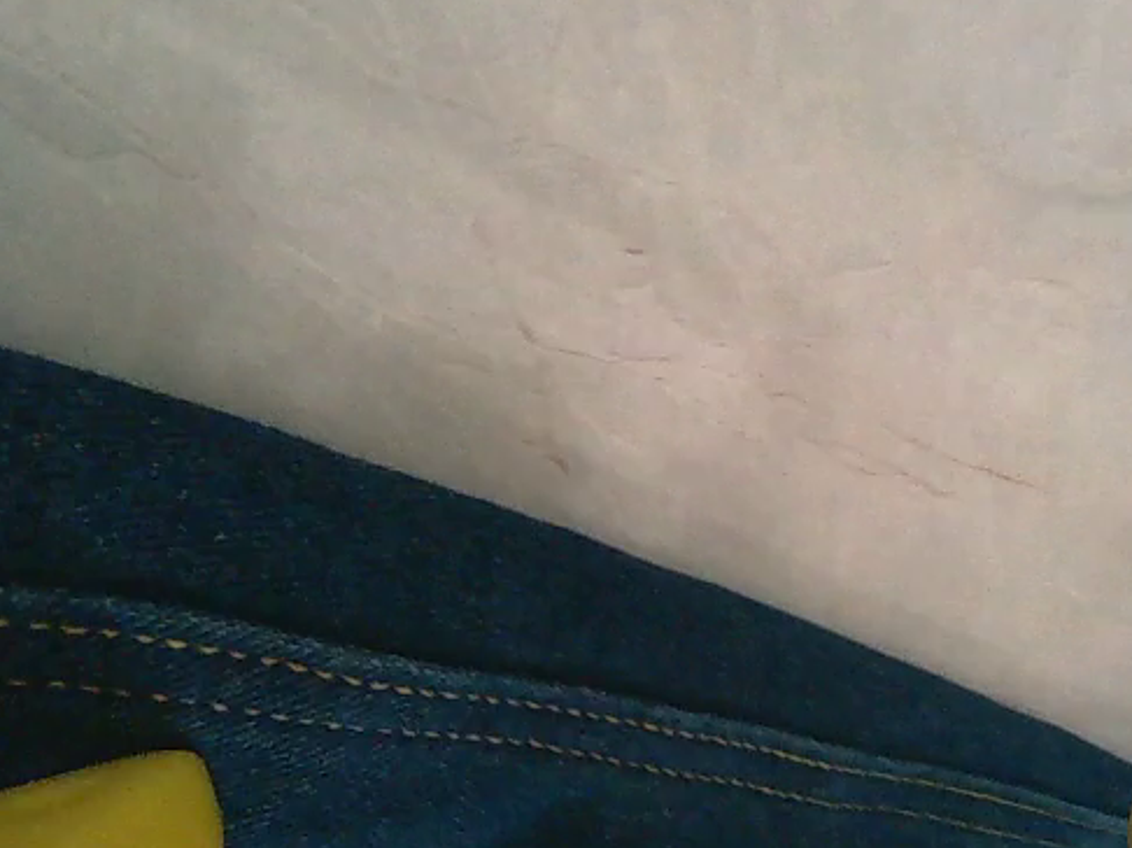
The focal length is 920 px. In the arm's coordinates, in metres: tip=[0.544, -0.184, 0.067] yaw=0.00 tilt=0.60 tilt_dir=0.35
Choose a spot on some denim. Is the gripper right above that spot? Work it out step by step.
Denim: pixel (527, 767)
Where the gripper would land: (545, 679)
Offset right in the picture: about -0.003 m
Offset up in the picture: about -0.012 m
Picture right, in the arm's axes = (cos(yaw), sin(yaw)) = (cos(0.00), sin(0.00)) = (1.000, 0.000)
Picture up, in the arm's axes = (-sin(yaw), cos(yaw)) = (0.000, 1.000)
Move = offset right * picture right + offset up * picture up = -0.003 * (1.000, 0.000) + (-0.012) * (0.000, 1.000) = (-0.003, -0.012) m
Goal = tip + move = (0.544, -0.184) + (-0.003, -0.012) = (0.541, -0.196) m
Length of the move = sqrt((-0.003)^2 + (-0.012)^2) = 0.012 m
Lined up (within 0.02 m)? 0.012 < 0.02, so yes
